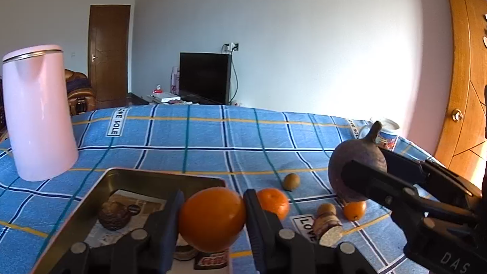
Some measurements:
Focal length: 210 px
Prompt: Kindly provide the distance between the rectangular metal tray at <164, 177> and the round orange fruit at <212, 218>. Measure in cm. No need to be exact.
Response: 16 centimeters.

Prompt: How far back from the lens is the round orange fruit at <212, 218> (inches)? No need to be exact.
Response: 4 inches.

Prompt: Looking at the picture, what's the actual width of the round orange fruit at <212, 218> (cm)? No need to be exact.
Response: 3 centimeters.

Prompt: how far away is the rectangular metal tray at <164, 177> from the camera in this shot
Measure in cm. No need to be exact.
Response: 24 centimeters.

